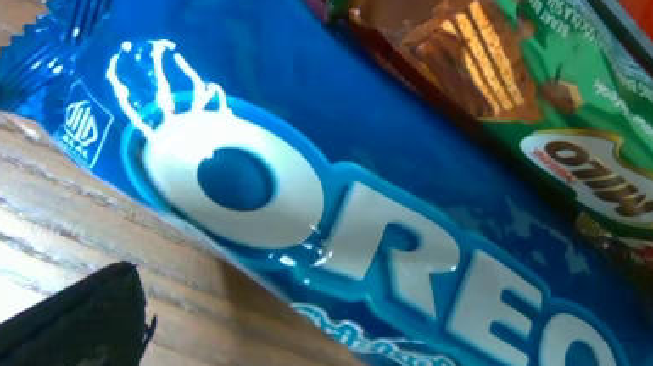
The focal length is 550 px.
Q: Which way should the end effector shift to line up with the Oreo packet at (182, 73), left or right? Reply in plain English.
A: The Oreo packet at (182, 73) lies to the gripper's left.
